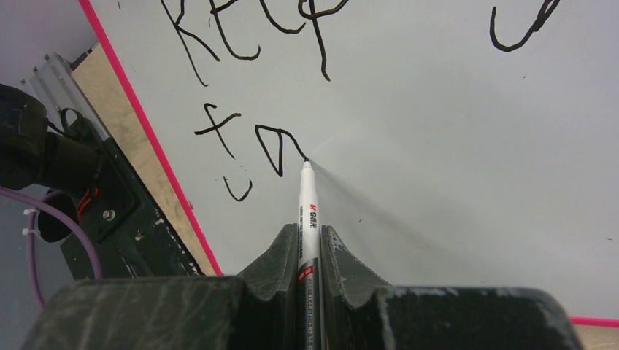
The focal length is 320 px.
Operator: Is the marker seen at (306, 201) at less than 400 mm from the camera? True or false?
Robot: True
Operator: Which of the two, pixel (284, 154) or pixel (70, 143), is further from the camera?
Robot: Pixel (70, 143)
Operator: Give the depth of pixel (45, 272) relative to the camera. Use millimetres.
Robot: 386 mm
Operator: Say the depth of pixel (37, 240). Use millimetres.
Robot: 408 mm
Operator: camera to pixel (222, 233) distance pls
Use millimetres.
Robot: 236 mm
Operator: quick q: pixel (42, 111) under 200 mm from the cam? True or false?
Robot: False
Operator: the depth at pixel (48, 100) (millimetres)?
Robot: 514 mm
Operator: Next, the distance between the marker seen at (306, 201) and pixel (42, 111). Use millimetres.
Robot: 347 mm
